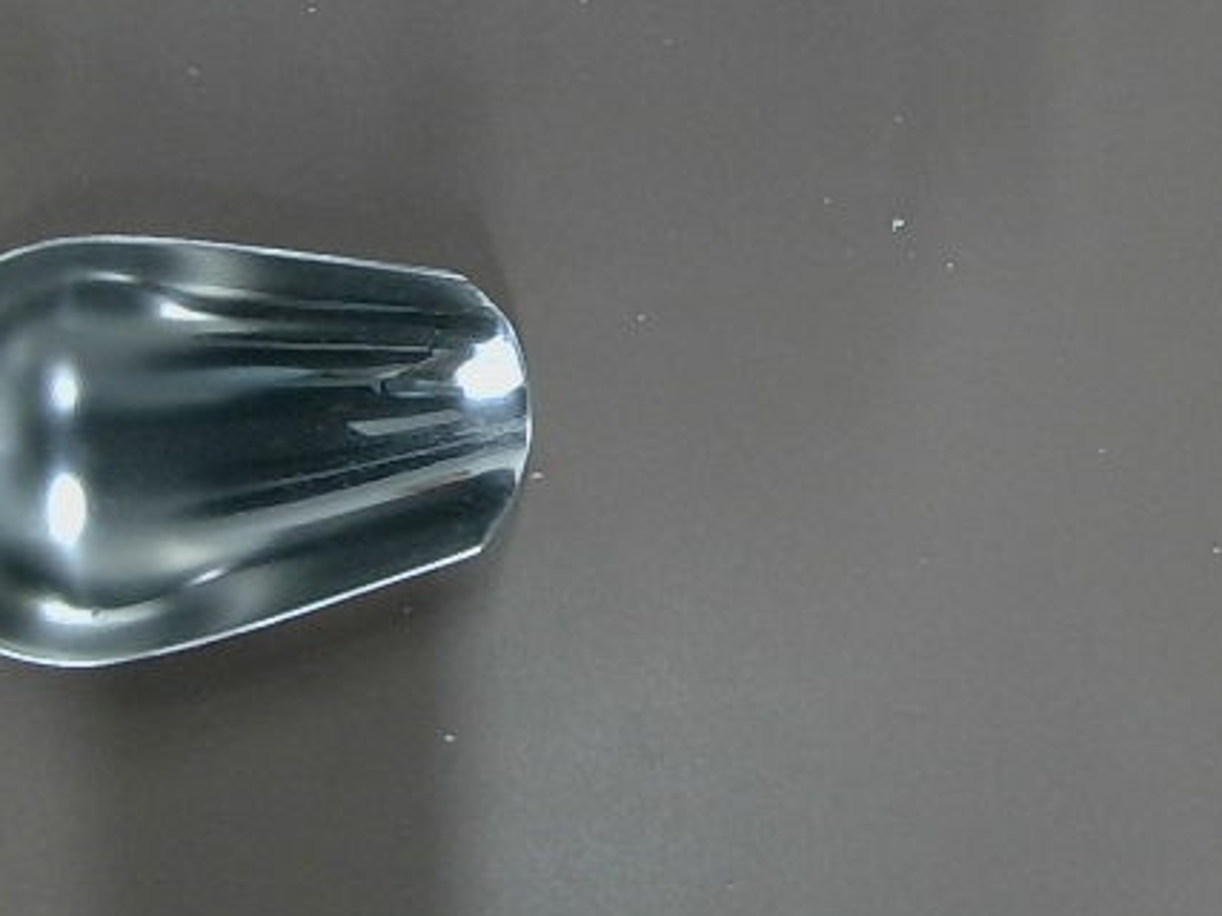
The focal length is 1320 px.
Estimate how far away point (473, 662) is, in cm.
34.3
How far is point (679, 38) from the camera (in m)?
0.342
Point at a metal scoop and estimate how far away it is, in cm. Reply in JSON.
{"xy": [133, 447], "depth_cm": 32.0}
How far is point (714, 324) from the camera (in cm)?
34.4
